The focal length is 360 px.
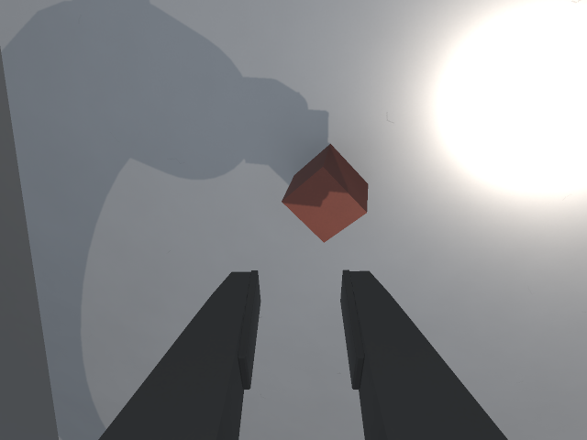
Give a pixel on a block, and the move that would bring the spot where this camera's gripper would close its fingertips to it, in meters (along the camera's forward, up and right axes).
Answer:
[327, 194], offset (0.043, 0.035, 0.014)

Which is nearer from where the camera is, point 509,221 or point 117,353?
point 509,221

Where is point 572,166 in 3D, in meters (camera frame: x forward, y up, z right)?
(0.172, 0.026, 0.135)

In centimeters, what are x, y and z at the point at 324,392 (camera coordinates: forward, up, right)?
(29.9, -14.5, 2.6)

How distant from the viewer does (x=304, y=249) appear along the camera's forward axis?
228 mm

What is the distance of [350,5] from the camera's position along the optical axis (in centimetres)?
15.6

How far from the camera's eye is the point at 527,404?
259 mm

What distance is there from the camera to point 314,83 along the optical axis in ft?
0.58

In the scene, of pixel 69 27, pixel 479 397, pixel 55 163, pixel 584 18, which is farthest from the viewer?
pixel 479 397

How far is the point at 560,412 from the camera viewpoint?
257 mm

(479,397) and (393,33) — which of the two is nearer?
(393,33)

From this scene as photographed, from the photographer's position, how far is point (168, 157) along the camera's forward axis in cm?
21.3

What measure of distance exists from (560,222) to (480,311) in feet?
0.24

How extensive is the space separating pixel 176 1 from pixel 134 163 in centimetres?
9.6

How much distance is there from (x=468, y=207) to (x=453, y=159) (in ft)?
0.10

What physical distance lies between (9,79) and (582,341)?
0.38 meters

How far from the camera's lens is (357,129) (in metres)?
0.18

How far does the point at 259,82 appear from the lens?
0.591ft
